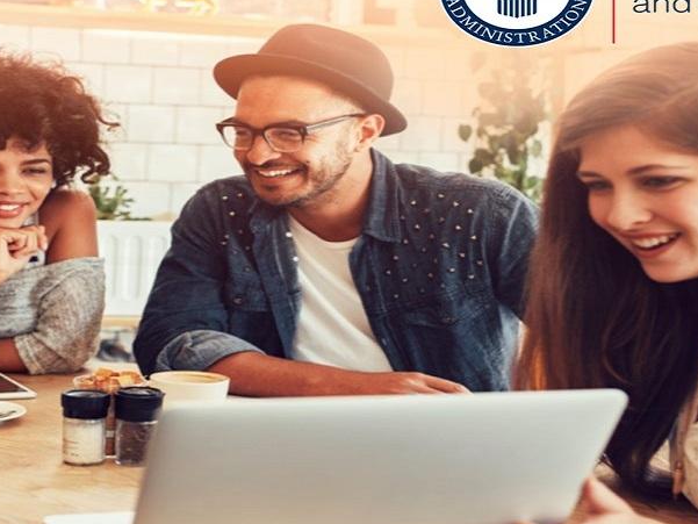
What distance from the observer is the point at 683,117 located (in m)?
1.58

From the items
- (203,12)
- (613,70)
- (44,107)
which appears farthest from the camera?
(203,12)

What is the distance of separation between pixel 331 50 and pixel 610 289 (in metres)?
0.96

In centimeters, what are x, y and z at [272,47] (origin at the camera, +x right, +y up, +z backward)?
(-16, 44, -257)

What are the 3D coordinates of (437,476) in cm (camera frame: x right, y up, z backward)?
(8, -19, -114)

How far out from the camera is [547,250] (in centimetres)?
186

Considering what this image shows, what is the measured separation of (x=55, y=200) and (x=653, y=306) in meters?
1.34

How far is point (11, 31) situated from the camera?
3987 mm

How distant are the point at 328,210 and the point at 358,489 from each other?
5.00 feet

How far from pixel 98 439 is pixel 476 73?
10.3ft

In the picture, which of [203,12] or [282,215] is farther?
[203,12]

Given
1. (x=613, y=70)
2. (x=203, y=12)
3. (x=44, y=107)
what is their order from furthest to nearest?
1. (x=203, y=12)
2. (x=44, y=107)
3. (x=613, y=70)

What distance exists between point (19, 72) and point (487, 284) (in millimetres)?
1070

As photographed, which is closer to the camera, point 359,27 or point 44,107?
point 44,107

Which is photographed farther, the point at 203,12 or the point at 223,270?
the point at 203,12

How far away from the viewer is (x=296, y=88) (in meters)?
2.52

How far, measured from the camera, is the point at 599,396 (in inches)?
45.4

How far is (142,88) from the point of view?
4194 mm

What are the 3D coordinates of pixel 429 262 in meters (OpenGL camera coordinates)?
(0.16, 0.00, -2.56)

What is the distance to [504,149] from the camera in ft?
14.1

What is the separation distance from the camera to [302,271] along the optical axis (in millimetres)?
2593

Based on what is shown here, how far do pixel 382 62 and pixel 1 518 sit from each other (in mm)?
1536

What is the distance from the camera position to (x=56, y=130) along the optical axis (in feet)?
8.61
